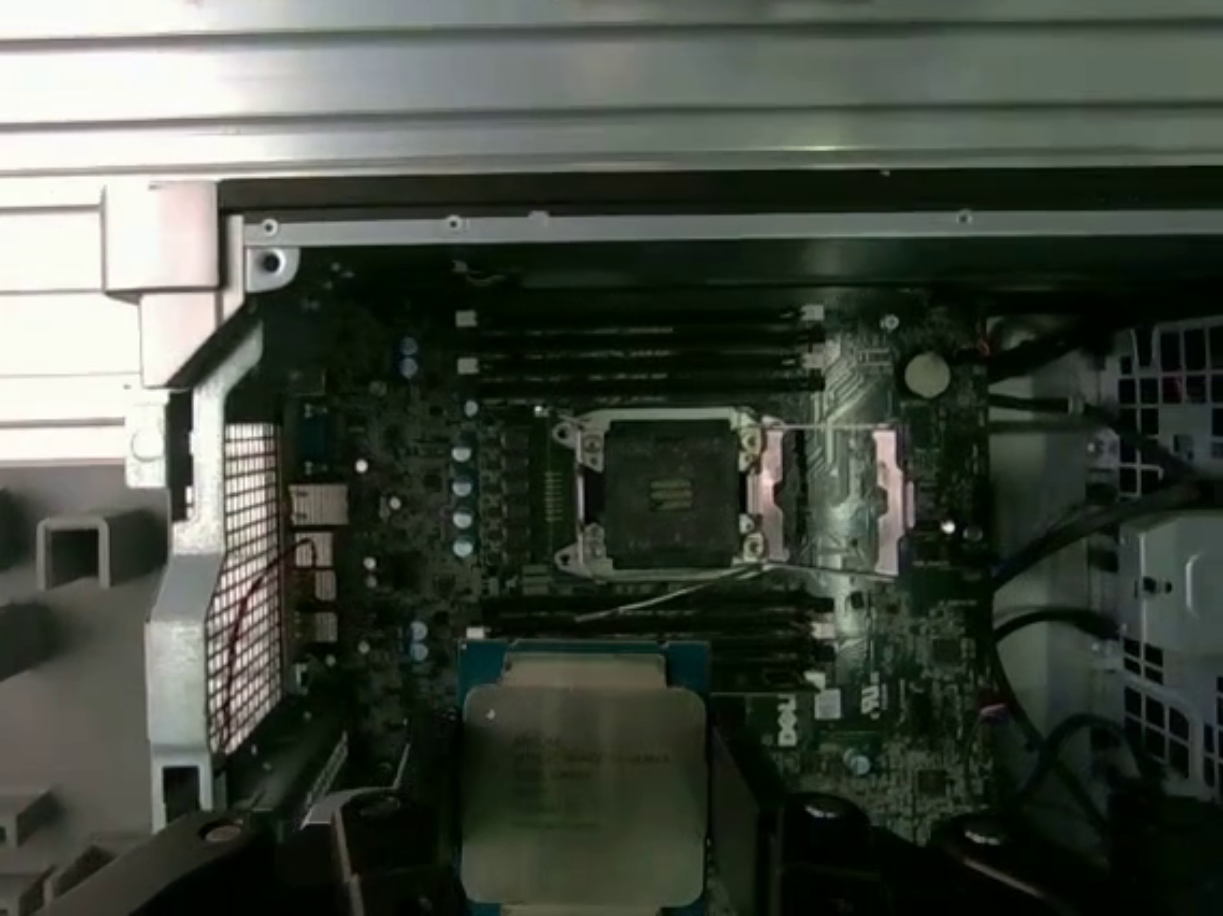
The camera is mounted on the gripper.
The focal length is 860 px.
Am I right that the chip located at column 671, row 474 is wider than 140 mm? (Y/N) N
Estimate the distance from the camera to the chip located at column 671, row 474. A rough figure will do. The picture puts the chip located at column 671, row 474 at a depth of 375 mm.
